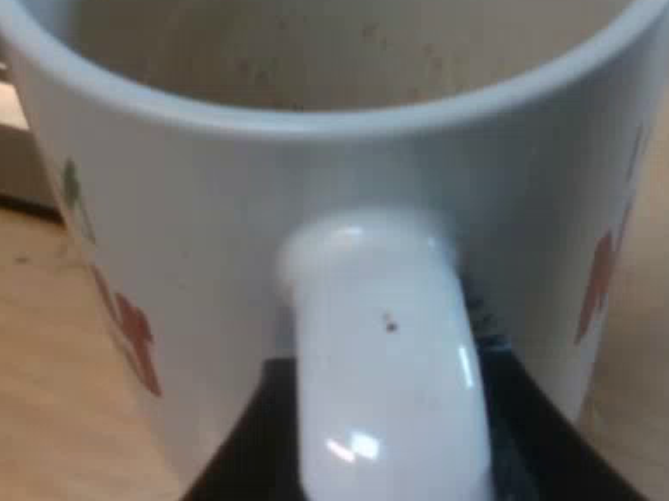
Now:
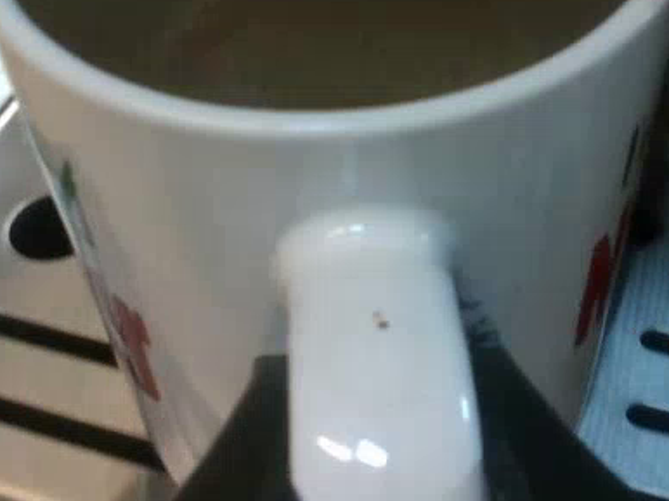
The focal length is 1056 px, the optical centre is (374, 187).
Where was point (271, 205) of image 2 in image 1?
moved
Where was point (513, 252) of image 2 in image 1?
moved
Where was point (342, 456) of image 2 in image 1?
moved
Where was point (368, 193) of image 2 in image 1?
moved
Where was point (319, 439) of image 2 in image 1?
moved
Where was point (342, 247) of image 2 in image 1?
moved
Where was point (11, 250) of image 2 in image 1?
out of view
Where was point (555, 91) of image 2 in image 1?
moved
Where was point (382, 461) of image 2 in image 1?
moved
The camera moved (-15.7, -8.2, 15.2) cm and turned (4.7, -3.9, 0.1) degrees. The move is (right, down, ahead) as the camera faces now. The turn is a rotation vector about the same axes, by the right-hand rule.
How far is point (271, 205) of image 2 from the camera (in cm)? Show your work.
In image 1: it moved, so can't triangulate
Depth ≈ 10.4 cm
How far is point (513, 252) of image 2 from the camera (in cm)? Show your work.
In image 1: it moved, so can't triangulate
Depth ≈ 11.7 cm
